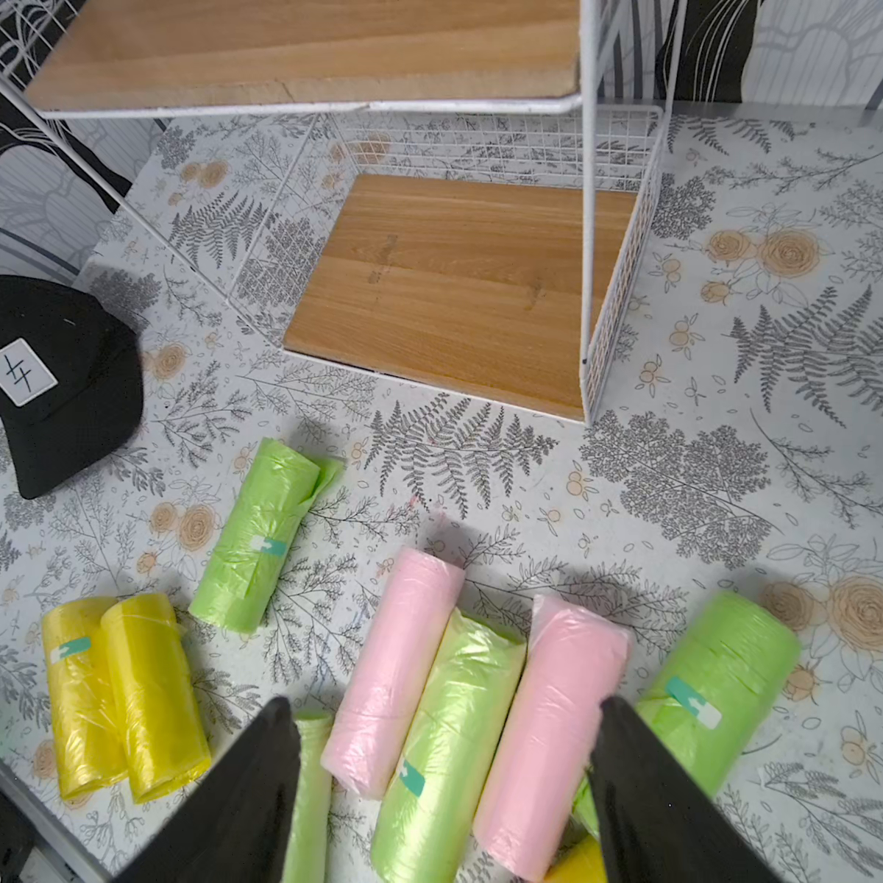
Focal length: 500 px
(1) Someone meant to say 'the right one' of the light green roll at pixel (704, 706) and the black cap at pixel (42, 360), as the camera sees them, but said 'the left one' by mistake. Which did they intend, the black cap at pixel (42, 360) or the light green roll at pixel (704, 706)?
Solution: The light green roll.
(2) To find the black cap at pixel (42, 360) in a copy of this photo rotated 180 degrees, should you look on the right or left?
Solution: Right.
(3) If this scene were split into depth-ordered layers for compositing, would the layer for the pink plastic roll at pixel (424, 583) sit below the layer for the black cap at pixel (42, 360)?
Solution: No.
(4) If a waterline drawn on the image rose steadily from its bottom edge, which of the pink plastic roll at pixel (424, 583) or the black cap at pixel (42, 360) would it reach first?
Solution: The pink plastic roll.
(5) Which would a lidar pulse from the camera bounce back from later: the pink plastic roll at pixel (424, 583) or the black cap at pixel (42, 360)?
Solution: The black cap.
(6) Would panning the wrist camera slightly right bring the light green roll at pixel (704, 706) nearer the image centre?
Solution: Yes.
